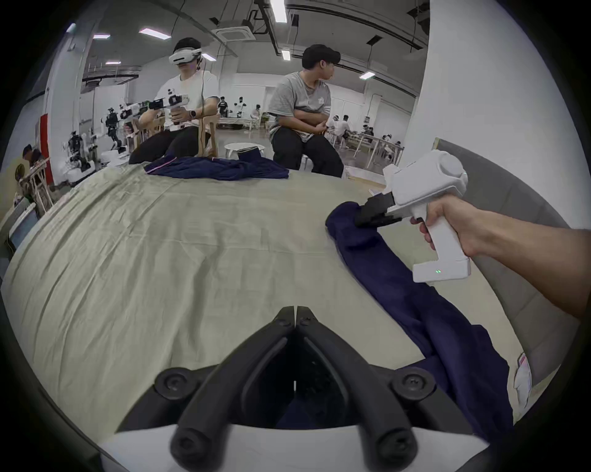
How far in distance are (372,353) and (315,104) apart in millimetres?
1314

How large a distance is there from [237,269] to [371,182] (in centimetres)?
278.2

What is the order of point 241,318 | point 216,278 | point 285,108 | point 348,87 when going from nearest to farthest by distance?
1. point 241,318
2. point 216,278
3. point 285,108
4. point 348,87

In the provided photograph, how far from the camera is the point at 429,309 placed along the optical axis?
0.717 ft

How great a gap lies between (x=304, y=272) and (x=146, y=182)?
629 millimetres

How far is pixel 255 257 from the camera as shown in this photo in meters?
0.294

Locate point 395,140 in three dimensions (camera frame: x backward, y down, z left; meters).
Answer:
(-7.194, -4.959, -5.131)

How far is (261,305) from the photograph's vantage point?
225 millimetres

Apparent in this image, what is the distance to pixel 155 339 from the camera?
147 mm

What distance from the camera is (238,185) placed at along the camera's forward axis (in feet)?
1.679

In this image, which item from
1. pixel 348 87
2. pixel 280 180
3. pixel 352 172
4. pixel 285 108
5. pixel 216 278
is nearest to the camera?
pixel 216 278

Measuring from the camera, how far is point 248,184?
1.749 ft

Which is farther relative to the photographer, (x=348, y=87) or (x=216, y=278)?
(x=348, y=87)

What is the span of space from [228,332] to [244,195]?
368 millimetres

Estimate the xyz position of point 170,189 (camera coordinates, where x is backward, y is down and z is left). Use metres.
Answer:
(-0.434, -0.144, 0.383)

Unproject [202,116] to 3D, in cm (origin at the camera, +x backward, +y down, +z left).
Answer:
(-73.7, -67.2, 52.4)

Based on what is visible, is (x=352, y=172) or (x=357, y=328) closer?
(x=357, y=328)

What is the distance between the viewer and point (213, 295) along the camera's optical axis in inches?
8.68

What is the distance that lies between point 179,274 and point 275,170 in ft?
1.675

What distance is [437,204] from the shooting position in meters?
0.174

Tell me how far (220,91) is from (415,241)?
9.136 meters

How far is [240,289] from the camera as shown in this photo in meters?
0.240

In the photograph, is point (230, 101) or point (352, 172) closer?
point (352, 172)
